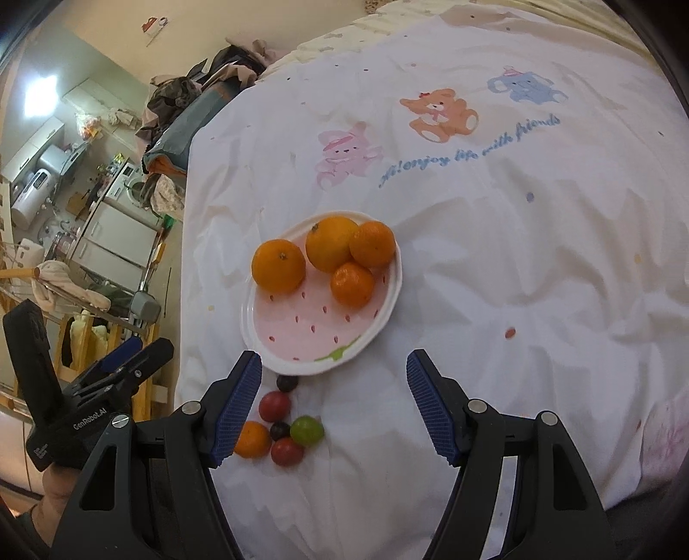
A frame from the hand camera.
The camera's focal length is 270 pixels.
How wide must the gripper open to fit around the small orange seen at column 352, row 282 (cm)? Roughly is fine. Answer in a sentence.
Edge to edge, the small orange seen at column 352, row 282 spans 4 centimetres.
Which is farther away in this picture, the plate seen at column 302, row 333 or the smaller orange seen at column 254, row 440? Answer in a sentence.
Of the plate seen at column 302, row 333 and the smaller orange seen at column 254, row 440, the more distant from the viewpoint is the plate.
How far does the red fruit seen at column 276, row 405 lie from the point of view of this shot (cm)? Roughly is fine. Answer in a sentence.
In this image, the depth of the red fruit seen at column 276, row 405 is roughly 25 centimetres.
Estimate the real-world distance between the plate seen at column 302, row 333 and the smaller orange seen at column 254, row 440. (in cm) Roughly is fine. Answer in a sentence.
A straight line from the plate seen at column 302, row 333 to the smaller orange seen at column 254, row 440 would be 13 centimetres long.
